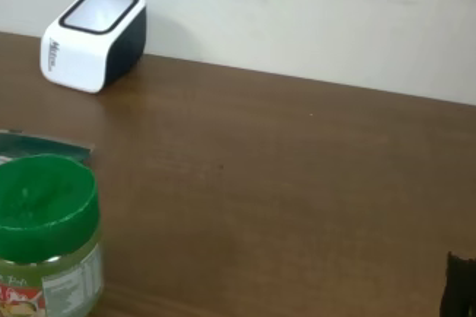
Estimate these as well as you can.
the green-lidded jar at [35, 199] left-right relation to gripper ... Left.
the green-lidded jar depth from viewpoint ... 251 millimeters.
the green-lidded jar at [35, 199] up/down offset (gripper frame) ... 74 millimeters down.
